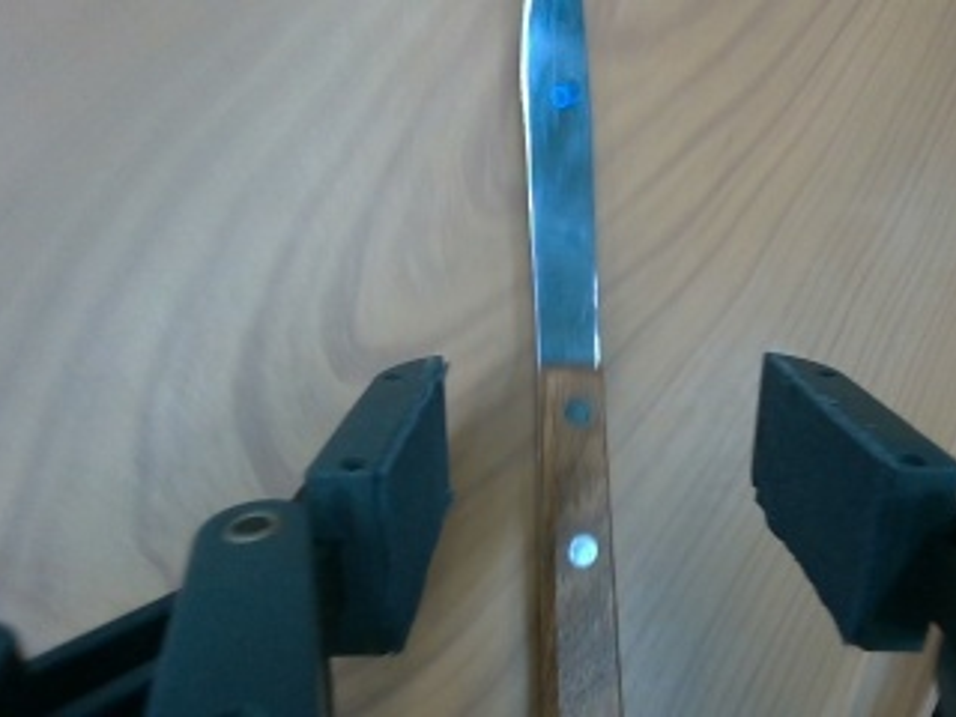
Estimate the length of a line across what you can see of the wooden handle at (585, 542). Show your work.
Actual size ≈ 1.4 cm
Endpoints: (542, 542), (610, 542)
Size in pixels = 610 - 542 = 68 px
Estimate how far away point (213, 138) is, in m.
0.131
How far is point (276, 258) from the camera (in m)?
0.131
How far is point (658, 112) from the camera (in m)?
0.154
